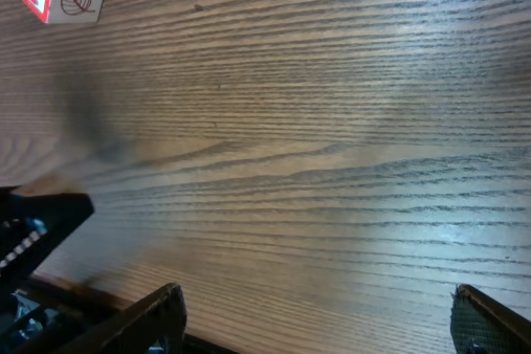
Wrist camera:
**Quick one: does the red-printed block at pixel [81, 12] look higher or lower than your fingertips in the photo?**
Higher

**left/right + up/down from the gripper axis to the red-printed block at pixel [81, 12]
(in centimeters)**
14.1 centimetres to the left / 7.8 centimetres up

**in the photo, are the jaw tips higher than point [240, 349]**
Yes

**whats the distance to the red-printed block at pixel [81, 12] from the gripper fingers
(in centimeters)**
Roughly 22.0 centimetres

